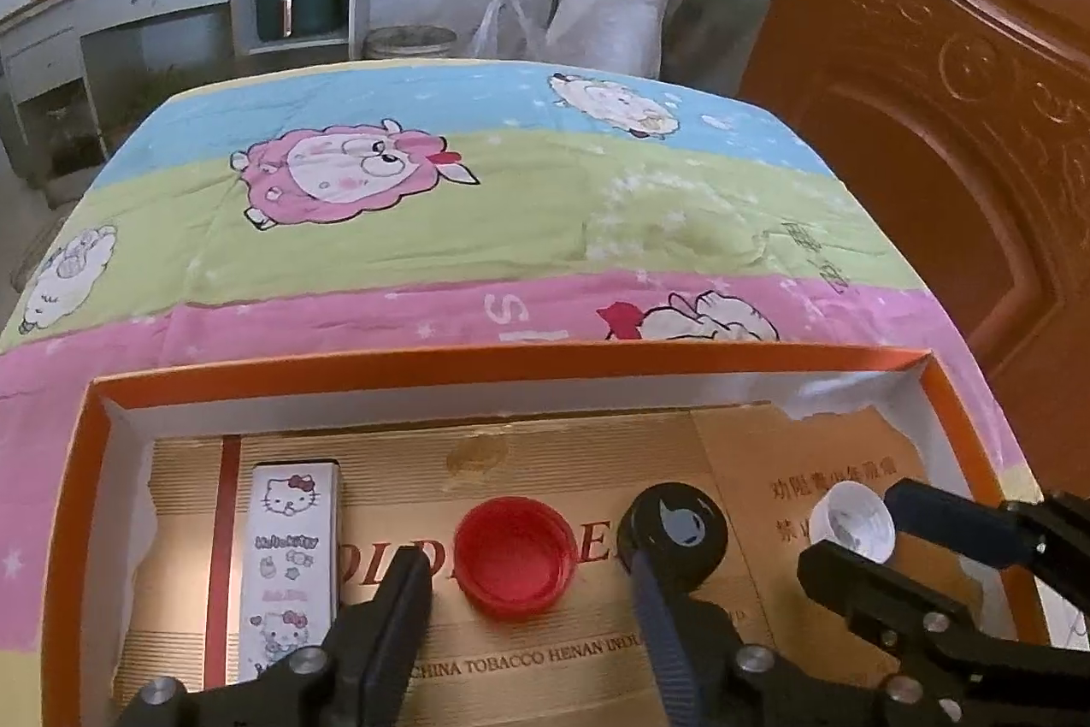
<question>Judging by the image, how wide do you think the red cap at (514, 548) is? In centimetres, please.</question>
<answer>I'd say 3.0 cm.</answer>
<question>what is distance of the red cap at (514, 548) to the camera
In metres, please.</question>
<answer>0.132 m or so.</answer>
